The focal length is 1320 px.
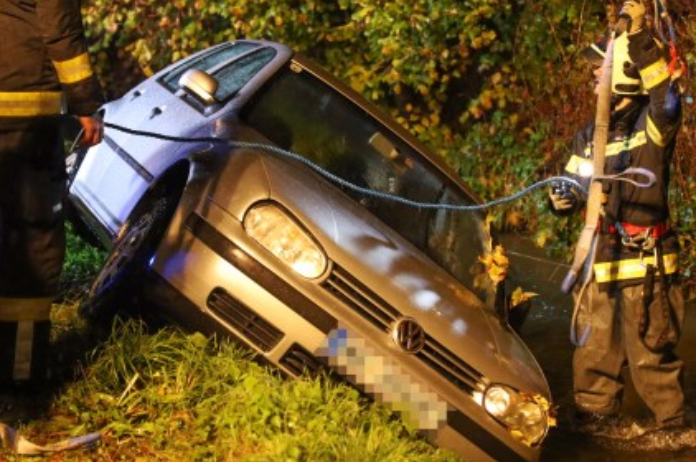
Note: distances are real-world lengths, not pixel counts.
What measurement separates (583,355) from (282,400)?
1944mm

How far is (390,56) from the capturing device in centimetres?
1101

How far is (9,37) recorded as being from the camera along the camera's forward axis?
502cm

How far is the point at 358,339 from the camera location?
17.0 feet

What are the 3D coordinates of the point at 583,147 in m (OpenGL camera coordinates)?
(1.16, 0.41, -6.49)

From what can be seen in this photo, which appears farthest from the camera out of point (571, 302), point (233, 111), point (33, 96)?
point (571, 302)

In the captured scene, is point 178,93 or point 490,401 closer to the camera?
point 490,401

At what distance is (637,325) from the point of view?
6.37 metres

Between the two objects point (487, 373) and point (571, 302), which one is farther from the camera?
point (571, 302)

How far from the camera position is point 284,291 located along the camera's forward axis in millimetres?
5177

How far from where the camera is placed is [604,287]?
21.0 feet

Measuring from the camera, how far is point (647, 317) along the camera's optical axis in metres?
6.38

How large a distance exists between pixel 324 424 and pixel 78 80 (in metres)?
1.60

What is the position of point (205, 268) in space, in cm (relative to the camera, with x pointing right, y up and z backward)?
(-56, -15, -522)

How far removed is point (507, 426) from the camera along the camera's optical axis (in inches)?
209

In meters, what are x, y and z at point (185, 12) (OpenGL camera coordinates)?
(-1.49, 2.01, -12.18)

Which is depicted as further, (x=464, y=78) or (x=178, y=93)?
(x=464, y=78)

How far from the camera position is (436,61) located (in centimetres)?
1099

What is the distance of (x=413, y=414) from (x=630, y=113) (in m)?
2.08

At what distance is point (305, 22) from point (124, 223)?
18.4 feet

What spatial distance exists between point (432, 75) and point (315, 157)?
5026mm

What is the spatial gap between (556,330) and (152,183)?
3272 millimetres

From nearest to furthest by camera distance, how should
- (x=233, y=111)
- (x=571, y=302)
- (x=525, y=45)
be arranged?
(x=233, y=111) → (x=571, y=302) → (x=525, y=45)
